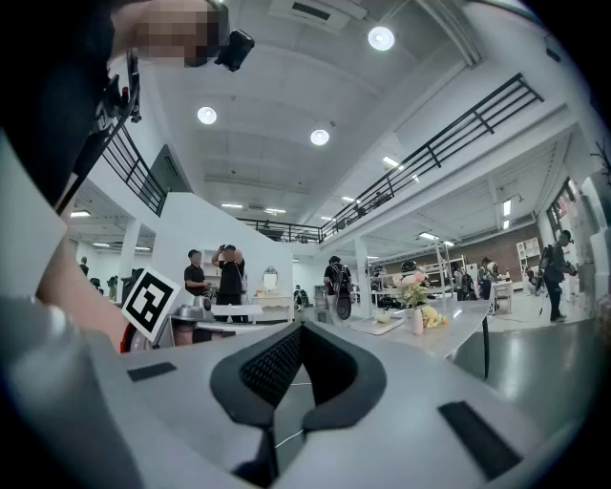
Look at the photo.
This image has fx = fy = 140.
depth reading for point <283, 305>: 3.3 meters
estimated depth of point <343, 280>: 2.5 meters
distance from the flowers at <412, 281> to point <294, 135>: 5.1 meters
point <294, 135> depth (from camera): 3.9 meters
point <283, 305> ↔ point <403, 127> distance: 5.3 meters
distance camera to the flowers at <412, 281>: 0.5 meters
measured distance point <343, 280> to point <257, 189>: 5.9 meters
